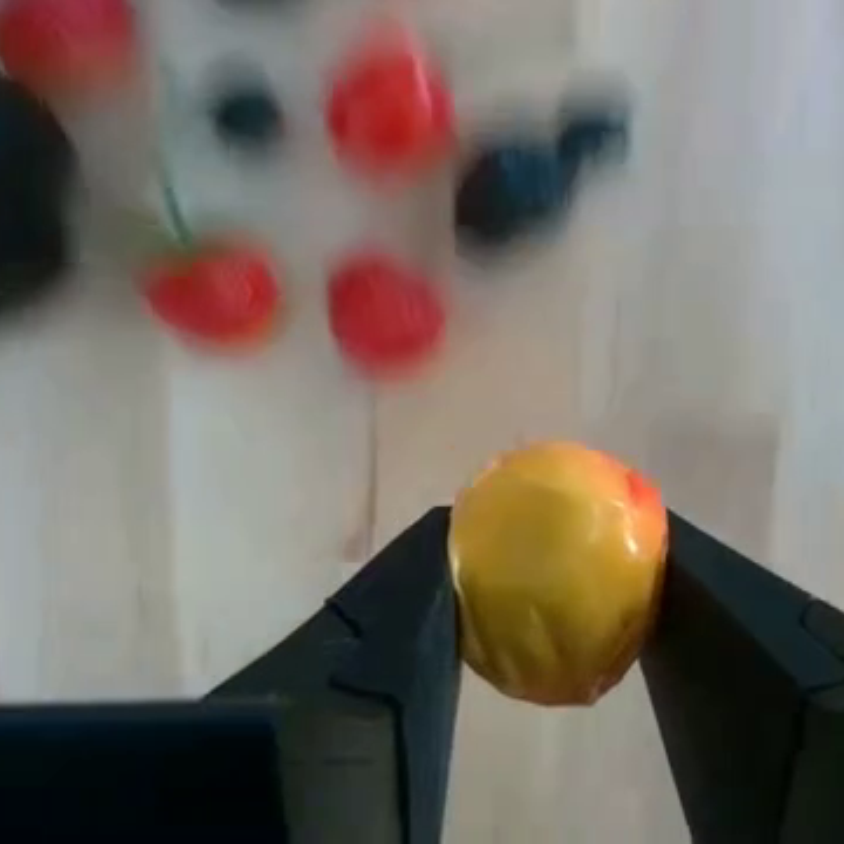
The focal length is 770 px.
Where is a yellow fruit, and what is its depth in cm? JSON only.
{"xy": [556, 514], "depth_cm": 8.6}
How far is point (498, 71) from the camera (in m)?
0.156
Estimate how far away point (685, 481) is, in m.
0.168
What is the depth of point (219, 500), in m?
0.170
